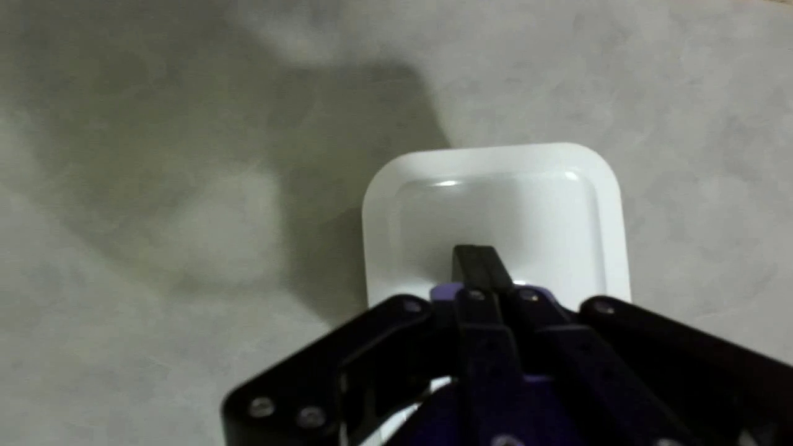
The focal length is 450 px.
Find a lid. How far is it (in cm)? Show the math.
Location: (558, 217)
Edge pixels: (363, 238), (624, 223)
Apparent size = √((624 - 363)² + (238 - 223)²) = 261 px
Physical size ≈ 10.7 cm
Distance from the camera = focal length × physical size / apparent size = 450 × 10.7 / 261 = 18.4 cm
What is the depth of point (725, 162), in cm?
36.9
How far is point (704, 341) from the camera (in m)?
0.107
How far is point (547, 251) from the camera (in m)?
0.187
